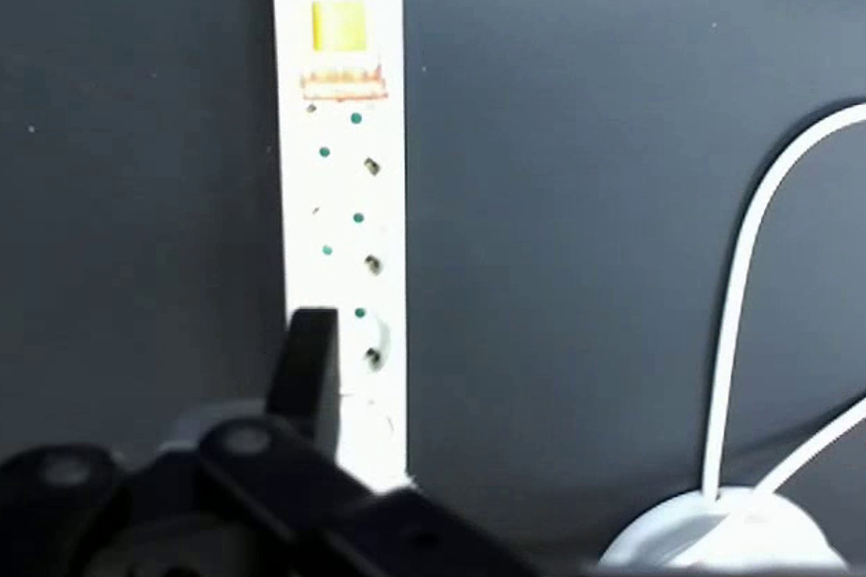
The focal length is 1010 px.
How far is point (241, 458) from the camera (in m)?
0.112
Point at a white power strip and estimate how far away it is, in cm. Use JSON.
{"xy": [345, 203], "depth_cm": 42.6}
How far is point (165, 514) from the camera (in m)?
0.111
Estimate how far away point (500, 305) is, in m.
0.473
